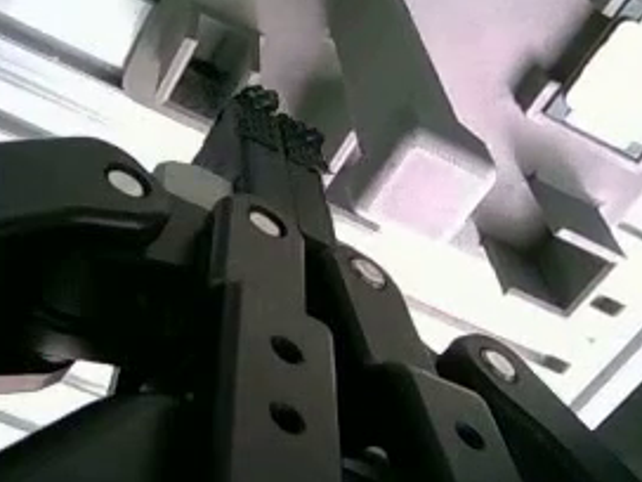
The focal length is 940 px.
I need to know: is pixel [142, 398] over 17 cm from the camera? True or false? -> false
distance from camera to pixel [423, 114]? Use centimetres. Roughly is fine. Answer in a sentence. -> Pixel [423, 114] lies at roughly 24 cm from the camera.
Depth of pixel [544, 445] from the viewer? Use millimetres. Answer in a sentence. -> The camera sees pixel [544, 445] at a depth of 112 mm.
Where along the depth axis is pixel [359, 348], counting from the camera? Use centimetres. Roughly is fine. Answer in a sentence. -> The estimated depth of pixel [359, 348] from the camera is 11 cm.
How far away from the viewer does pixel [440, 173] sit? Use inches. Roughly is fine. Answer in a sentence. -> Measured from the camera, pixel [440, 173] is 9 in away.
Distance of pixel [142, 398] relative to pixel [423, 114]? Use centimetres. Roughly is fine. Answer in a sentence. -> The 3D distance between pixel [423, 114] and pixel [142, 398] comes to 17 cm.
